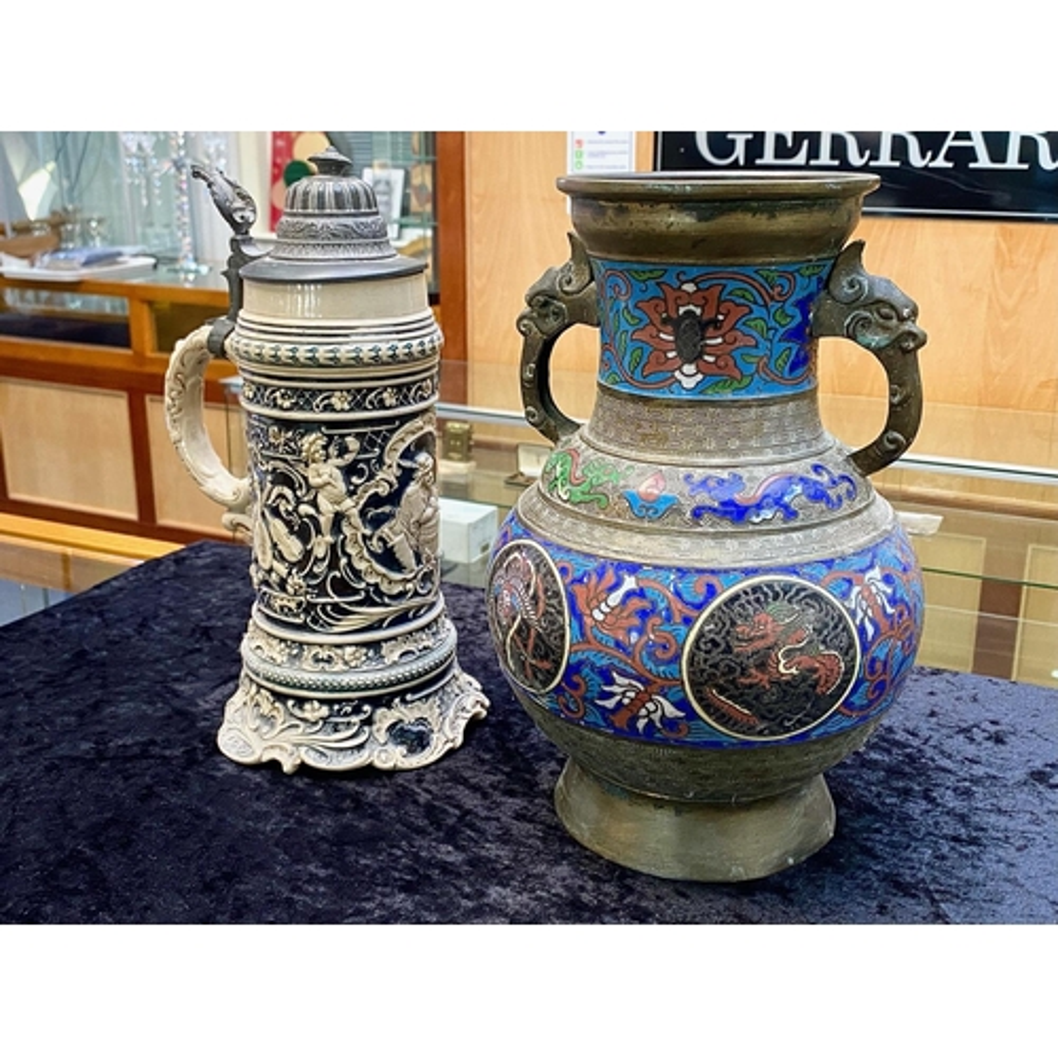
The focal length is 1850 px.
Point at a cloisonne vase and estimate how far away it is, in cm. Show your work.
Position in the image: (709, 523)
Endpoints: (697, 879), (722, 174)
Apparent size = sqrt((722 - 697)^2 + (879 - 174)^2) = 705 px
Physical size ≈ 31.9 cm
Depth = focal length * physical size / apparent size = 1850 * 31.9 / 705 = 83.7 cm
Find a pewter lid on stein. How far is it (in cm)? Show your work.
Position in the image: (331, 231)
Endpoints: (242, 269), (384, 221)
Apparent size = sqrt((384 - 242)^2 + (269 - 221)^2) = 150 px
Physical size ≈ 7.6 cm
Depth = focal length * physical size / apparent size = 1850 * 7.6 / 150 = 93.7 cm
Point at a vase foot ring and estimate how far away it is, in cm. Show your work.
Position in the image: (695, 828)
Endpoints: (559, 817), (830, 836)
Apparent size = sqrt((830 - 559)^2 + (836 - 817)^2) = 272 px
Physical size ≈ 13.1 cm
Depth = focal length * physical size / apparent size = 1850 * 13.1 / 272 = 89.1 cm
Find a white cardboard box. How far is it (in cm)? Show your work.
Position in the image: (466, 530)
Endpoints: (462, 563), (468, 502)
Apparent size = sqrt((468 - 462)^2 + (563 - 502)^2) = 61 px
Physical size ≈ 4.2 cm
Depth = focal length * physical size / apparent size = 1850 * 4.2 / 61 = 127.4 cm
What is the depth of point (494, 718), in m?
1.055
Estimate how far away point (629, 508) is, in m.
0.839
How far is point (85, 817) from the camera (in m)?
0.947
